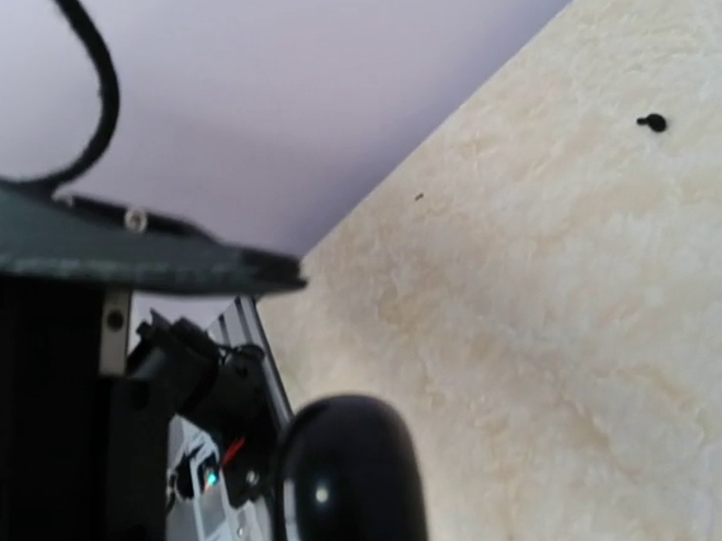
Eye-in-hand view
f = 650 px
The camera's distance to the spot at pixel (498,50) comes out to 77 cm.
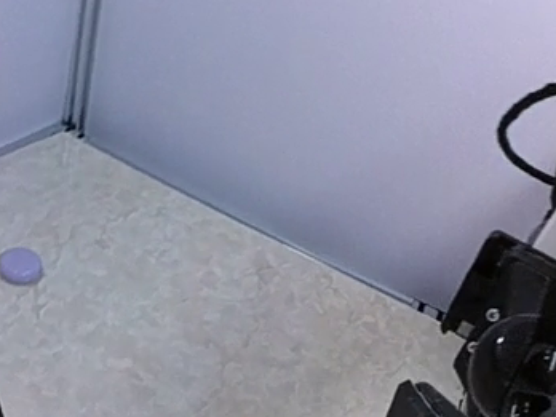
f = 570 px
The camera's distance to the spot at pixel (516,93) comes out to 65 cm.
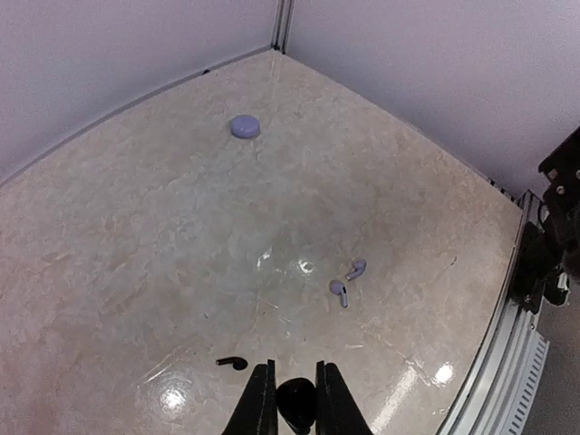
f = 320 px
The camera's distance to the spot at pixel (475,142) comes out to 61 cm.
